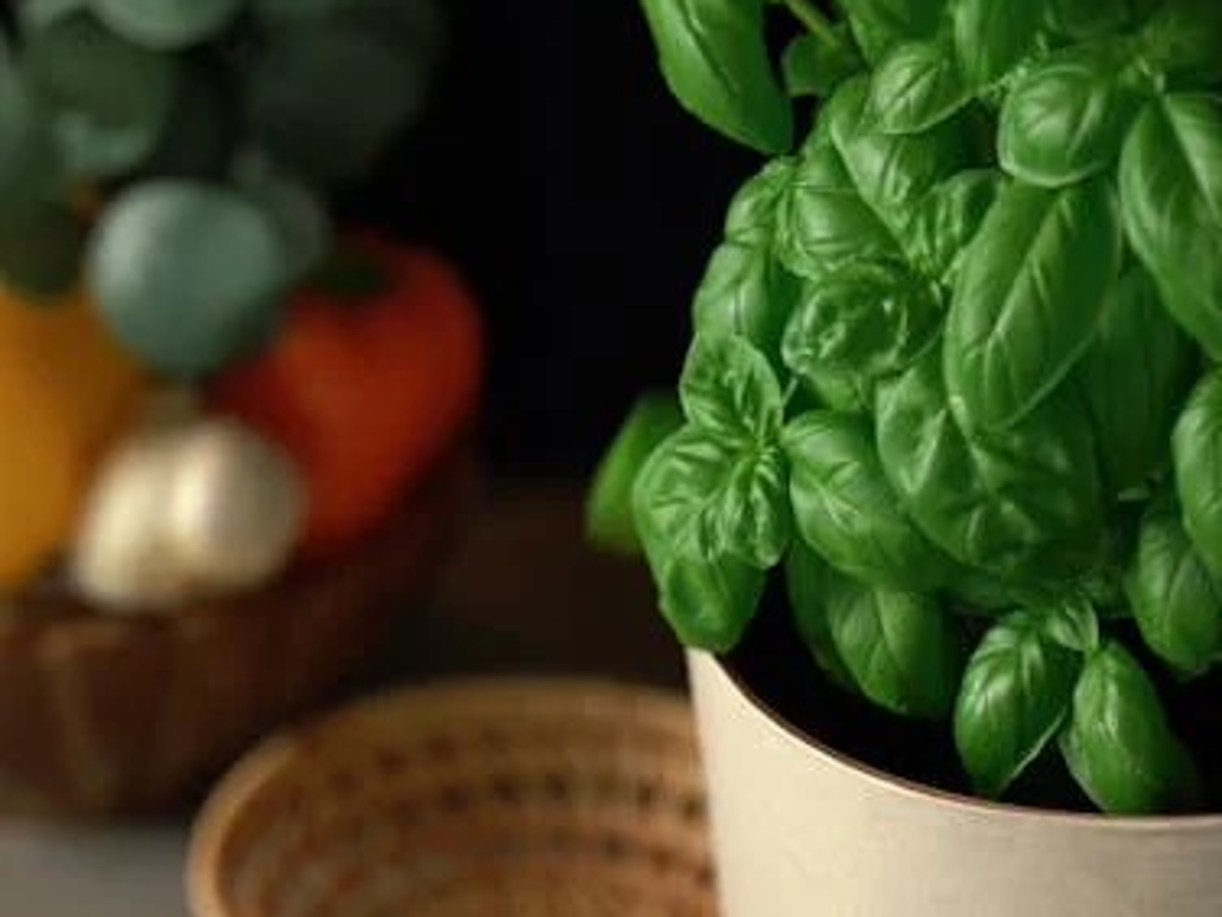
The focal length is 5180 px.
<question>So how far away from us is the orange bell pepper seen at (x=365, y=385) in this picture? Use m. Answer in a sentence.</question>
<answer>The depth of the orange bell pepper seen at (x=365, y=385) is 1.420 meters.</answer>
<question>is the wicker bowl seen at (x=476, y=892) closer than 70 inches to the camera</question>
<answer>Yes.</answer>
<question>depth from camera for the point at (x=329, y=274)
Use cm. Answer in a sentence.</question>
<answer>The point at (x=329, y=274) sits 144.3 centimeters from the camera.</answer>
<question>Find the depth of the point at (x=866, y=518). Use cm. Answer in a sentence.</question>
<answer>The camera sees the point at (x=866, y=518) at a depth of 103.6 centimeters.</answer>
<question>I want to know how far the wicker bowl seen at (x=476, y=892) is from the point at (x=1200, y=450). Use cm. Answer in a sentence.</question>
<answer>The straight-line distance between the wicker bowl seen at (x=476, y=892) and the point at (x=1200, y=450) is 45.9 centimeters.</answer>
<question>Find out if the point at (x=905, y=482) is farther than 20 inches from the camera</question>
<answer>Yes.</answer>
